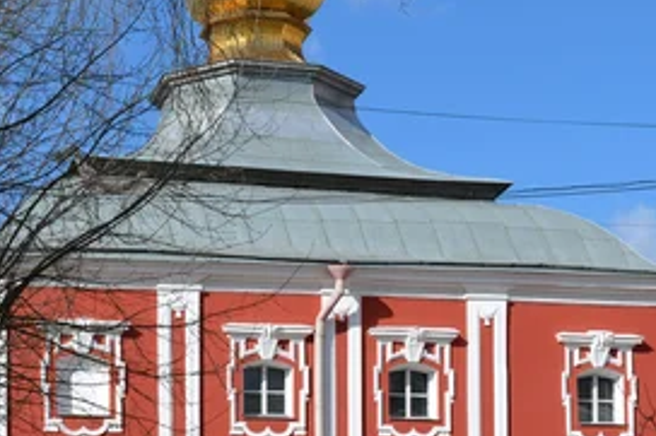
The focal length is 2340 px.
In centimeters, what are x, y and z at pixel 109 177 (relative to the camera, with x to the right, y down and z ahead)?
(-113, -21, 1221)

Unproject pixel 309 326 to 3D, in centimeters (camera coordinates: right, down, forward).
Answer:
(-25, 152, 3291)

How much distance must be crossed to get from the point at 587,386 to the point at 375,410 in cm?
316

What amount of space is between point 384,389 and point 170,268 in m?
3.54

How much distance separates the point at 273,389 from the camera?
3284cm

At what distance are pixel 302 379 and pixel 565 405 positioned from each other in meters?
3.80

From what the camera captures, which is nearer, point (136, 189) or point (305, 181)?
point (136, 189)

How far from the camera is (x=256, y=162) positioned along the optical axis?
37.0 meters

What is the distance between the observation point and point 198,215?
33007 millimetres

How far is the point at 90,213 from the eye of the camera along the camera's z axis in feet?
42.9

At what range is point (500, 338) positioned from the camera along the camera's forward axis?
1315 inches

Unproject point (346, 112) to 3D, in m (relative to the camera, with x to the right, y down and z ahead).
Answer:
(0.32, -1.87, 41.28)

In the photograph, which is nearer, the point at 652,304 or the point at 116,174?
the point at 116,174

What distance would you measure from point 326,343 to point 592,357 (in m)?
3.87

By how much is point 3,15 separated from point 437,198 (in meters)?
25.7

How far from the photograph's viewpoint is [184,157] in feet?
38.5

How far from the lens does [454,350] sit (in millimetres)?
33289

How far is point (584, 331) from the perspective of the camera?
33.6m

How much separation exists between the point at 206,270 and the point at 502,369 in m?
4.52

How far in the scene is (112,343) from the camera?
33.5 meters

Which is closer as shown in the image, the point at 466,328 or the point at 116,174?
the point at 116,174
